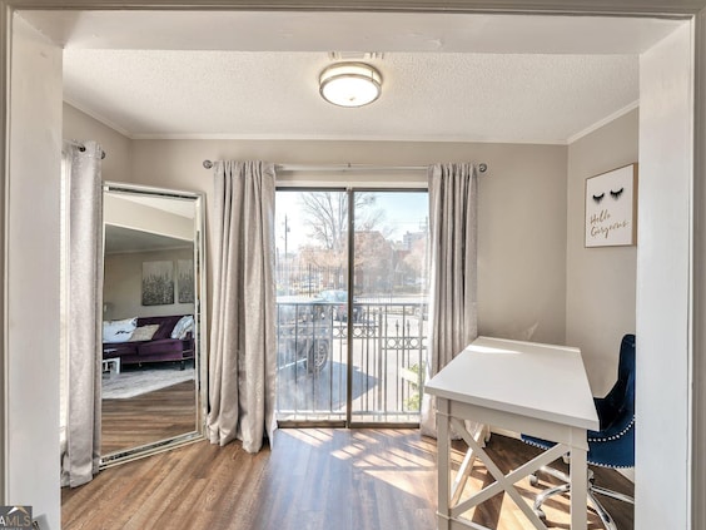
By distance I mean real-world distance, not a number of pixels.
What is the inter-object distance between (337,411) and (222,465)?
36.7 inches

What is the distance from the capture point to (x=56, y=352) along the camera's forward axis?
0.81 meters

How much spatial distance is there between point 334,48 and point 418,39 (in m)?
0.19

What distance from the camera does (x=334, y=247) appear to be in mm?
2682

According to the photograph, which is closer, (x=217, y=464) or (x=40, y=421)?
(x=40, y=421)

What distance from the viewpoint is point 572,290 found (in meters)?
2.53

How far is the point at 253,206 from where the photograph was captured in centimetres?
247

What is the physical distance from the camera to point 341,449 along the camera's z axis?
2364 mm

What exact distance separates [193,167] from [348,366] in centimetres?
203

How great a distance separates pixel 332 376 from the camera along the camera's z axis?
2.75 metres

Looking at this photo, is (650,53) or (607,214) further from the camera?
(607,214)

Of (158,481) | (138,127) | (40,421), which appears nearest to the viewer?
(40,421)

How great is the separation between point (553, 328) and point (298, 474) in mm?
2171

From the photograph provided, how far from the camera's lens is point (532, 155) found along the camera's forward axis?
8.50ft

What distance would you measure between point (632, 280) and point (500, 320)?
873mm

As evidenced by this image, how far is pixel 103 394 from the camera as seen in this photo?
7.18 feet

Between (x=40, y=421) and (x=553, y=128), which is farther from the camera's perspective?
(x=553, y=128)

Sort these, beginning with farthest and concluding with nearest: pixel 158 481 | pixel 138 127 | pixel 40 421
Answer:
pixel 138 127
pixel 158 481
pixel 40 421

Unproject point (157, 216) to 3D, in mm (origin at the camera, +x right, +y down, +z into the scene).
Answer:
(-1430, -355, 2384)

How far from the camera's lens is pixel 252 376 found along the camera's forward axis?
2.44 m

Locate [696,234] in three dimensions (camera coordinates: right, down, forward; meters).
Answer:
(0.67, -0.06, 0.64)

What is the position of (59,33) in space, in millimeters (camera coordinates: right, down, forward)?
(-640, -504, 713)

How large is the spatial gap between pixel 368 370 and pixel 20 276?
7.82ft
